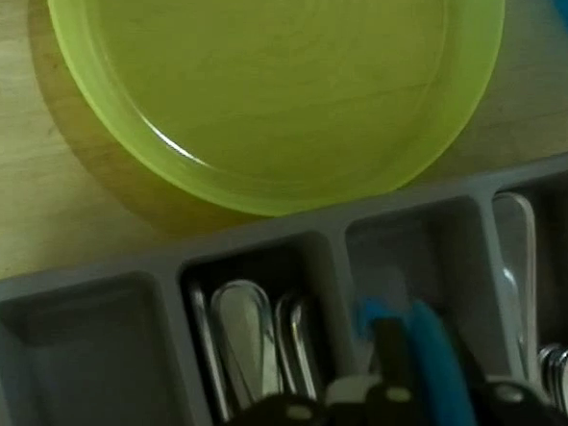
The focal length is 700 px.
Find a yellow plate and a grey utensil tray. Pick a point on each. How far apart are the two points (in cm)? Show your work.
Yellow plate: at (280, 60), depth ≈ 29.8 cm
Grey utensil tray: at (79, 332), depth ≈ 28.4 cm
Difference across the image ≈ 14.0 cm
Depth difference = 29.8 − 28.4 = 1.4 cm
Distance = √(difference across the image² + depth difference²) = √(14.0² + 1.4²) = 14.1 cm
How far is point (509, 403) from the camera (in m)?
0.125
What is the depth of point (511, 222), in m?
0.291
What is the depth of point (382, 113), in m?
0.308
